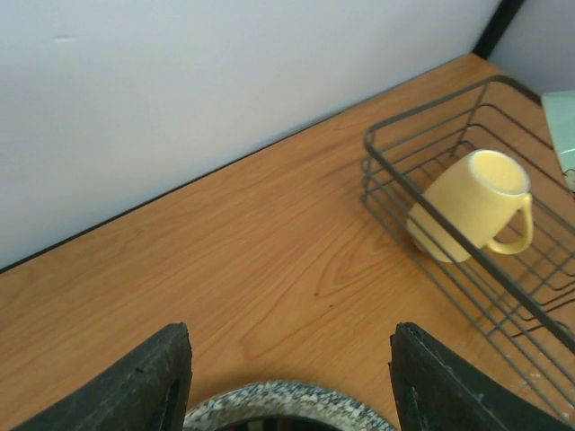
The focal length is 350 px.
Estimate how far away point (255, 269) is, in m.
0.369
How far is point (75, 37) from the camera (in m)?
0.247
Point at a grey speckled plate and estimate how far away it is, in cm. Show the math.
Position in the image: (268, 399)
Endpoints: (198, 406), (367, 406)
Apparent size = 367 - 198 = 169 px
Actual size ≈ 13.5 cm
Distance = focal length × actual size / apparent size = 350 × 13.5 / 169 = 28.0 cm
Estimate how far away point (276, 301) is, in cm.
35.1
